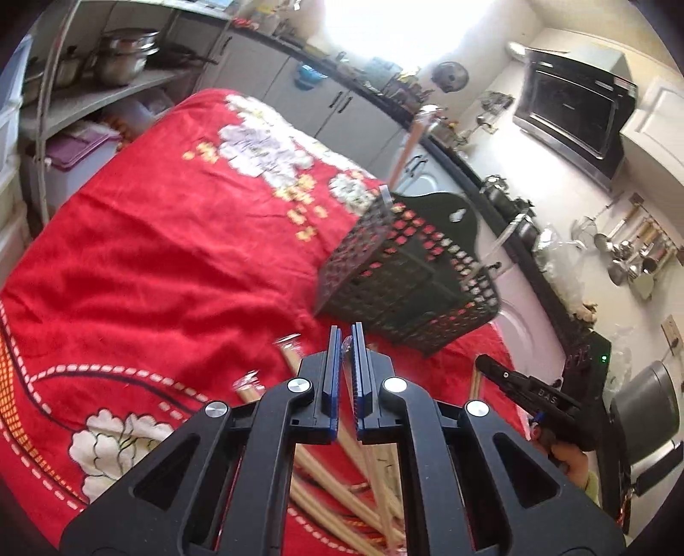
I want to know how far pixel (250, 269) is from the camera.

around 8.9 in

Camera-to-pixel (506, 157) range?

around 53.5 in

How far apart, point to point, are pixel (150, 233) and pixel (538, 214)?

around 60.4 in

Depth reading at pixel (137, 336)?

around 5.3 in

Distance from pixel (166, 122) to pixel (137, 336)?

around 12.8 in

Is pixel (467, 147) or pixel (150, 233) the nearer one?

pixel (150, 233)

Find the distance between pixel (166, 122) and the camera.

around 11.0 in

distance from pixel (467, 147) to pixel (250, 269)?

around 80.5 in

